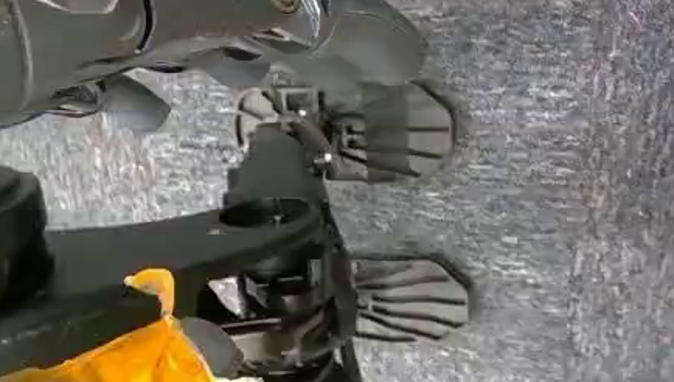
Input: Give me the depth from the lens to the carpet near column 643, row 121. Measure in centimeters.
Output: 63.6 centimeters
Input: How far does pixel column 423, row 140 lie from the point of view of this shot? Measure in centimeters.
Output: 71.2 centimeters
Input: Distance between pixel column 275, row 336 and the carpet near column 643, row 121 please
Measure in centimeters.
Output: 46.3 centimeters
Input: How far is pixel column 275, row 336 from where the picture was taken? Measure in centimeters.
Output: 30.5 centimeters
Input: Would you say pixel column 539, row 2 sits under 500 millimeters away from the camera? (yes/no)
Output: no
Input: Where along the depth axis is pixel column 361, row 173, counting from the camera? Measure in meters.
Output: 0.739 meters
